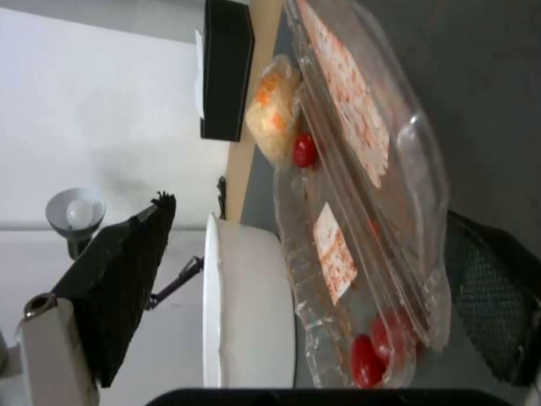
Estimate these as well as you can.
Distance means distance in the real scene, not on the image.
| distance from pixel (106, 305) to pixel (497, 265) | 11.0 cm |
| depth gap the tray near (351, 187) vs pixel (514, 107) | 8.6 cm |
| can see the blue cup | false |
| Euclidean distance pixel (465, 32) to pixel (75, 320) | 18.5 cm |
